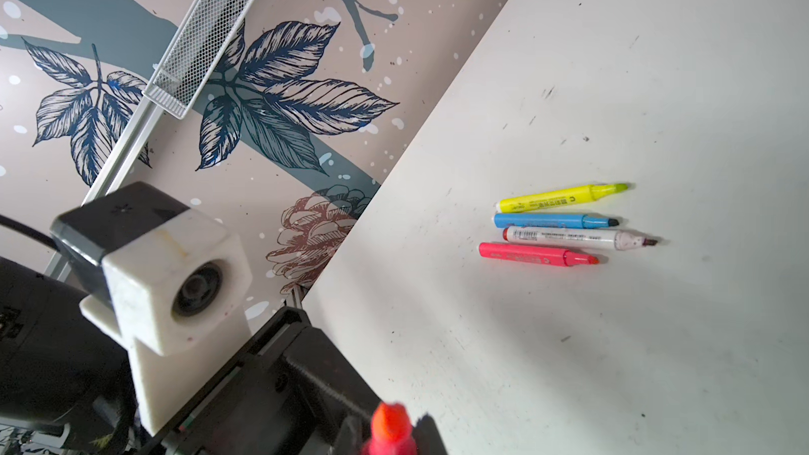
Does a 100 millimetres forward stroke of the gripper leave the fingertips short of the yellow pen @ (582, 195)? yes
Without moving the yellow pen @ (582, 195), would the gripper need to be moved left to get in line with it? no
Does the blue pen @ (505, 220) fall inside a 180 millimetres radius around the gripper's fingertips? no
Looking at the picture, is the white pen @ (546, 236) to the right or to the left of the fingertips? right
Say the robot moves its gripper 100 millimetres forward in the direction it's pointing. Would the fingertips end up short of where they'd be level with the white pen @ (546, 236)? yes
